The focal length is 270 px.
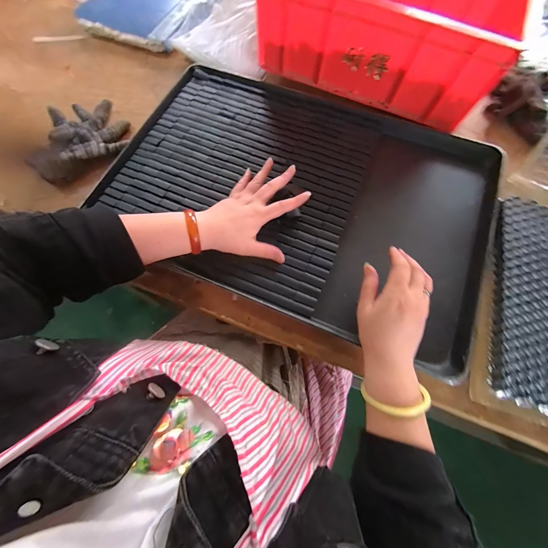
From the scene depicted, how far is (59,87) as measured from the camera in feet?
1.838

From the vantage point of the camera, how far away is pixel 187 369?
0.826 ft

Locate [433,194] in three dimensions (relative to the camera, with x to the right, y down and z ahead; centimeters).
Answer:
(27.2, -13.7, 45.5)

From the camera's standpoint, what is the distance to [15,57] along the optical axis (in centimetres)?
59.9

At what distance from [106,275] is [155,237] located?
7.5 cm

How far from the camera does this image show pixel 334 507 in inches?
9.07

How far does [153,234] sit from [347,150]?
1.114 ft

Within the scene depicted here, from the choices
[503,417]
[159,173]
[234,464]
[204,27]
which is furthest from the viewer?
[204,27]

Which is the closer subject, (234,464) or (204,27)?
(234,464)

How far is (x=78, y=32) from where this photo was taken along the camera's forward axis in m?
0.607

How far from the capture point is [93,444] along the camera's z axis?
17.5 centimetres

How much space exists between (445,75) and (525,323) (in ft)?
1.254

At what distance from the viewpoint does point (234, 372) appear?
29.6cm

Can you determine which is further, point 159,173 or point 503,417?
point 159,173

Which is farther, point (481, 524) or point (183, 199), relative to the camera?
point (481, 524)

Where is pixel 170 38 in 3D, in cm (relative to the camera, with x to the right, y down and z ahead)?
(-21.6, -49.4, 55.8)

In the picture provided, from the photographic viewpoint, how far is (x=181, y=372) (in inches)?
9.74

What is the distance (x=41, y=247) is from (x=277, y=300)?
0.897 feet

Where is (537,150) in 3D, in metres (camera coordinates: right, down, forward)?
(0.389, -0.183, 0.393)

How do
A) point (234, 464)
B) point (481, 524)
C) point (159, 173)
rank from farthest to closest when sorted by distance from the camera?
point (481, 524) → point (159, 173) → point (234, 464)

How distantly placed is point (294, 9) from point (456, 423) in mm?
1140

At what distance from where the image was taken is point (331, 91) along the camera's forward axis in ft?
1.643

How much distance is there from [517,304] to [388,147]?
312mm
